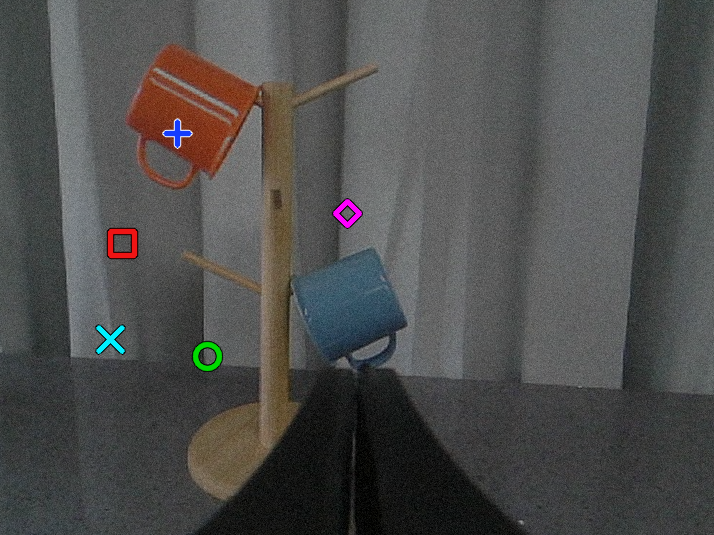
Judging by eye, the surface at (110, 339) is 71.7 centimetres from the camera.
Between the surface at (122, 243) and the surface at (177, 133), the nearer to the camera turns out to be the surface at (177, 133).
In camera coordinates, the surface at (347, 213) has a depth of 66.3 centimetres.
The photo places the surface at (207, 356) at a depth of 73.1 centimetres.
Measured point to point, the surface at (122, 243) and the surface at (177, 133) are 26.2 centimetres apart.
